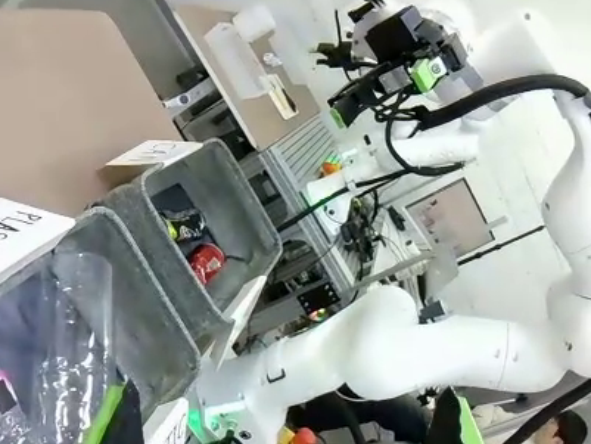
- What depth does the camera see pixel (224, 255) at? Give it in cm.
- Roughly 84.8 centimeters.
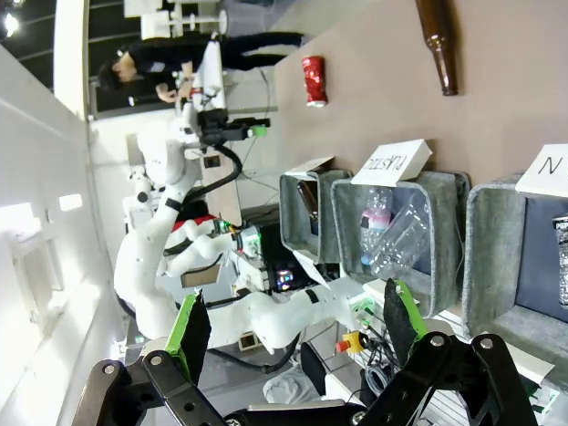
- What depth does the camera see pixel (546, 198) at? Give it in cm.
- Roughly 33.2 centimeters.
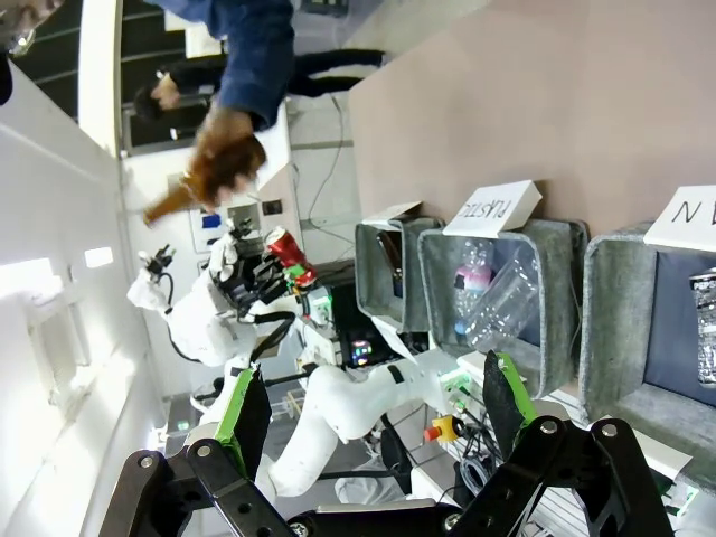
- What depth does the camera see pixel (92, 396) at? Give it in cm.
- Roughly 267.1 centimeters.
